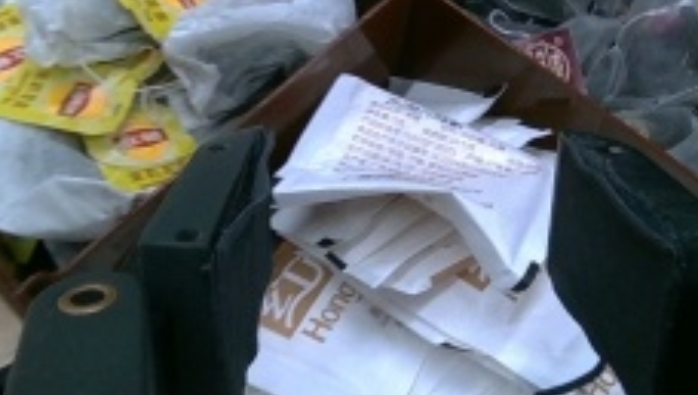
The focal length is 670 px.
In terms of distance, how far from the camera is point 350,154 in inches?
6.39

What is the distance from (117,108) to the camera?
0.576 ft

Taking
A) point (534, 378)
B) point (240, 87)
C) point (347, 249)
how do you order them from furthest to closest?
point (240, 87) → point (347, 249) → point (534, 378)

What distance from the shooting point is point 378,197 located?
167 millimetres

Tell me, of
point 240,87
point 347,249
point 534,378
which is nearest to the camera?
point 534,378

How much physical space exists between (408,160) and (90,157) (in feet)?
0.262

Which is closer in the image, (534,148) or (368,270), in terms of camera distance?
(368,270)

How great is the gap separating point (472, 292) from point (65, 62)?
0.117 meters

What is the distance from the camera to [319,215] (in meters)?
0.171

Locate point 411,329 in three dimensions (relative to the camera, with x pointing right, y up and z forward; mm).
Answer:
(14, -30, 156)

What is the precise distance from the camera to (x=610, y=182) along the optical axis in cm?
8.4

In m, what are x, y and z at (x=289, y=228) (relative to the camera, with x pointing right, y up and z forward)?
(-0.016, -0.008, 0.175)

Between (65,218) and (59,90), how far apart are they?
0.156 ft

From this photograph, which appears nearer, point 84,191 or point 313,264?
point 84,191

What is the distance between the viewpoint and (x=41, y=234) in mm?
146

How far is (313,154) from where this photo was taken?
163 millimetres

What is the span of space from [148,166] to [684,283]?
0.443 ft

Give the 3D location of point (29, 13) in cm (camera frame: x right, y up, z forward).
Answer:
(-7.9, 4.6, 16.2)

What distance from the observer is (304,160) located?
0.531ft

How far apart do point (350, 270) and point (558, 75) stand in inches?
3.32

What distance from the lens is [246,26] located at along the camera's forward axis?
0.542 ft

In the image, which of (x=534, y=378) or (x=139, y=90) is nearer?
(x=534, y=378)

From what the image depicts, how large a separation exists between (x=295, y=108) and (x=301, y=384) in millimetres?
68
